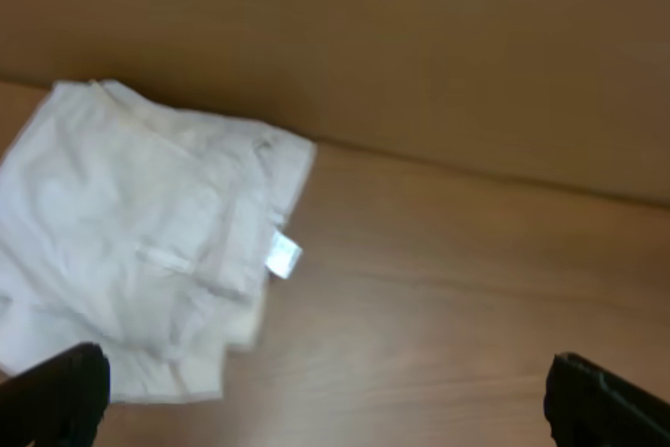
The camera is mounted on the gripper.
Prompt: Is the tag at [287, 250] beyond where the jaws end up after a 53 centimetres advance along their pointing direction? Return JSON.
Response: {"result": false}

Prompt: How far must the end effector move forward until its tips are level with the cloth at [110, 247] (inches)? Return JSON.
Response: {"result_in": 10.7}

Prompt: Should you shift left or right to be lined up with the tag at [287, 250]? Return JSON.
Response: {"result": "left"}

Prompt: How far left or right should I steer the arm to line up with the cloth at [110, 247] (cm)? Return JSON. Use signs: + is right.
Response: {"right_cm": -19.3}

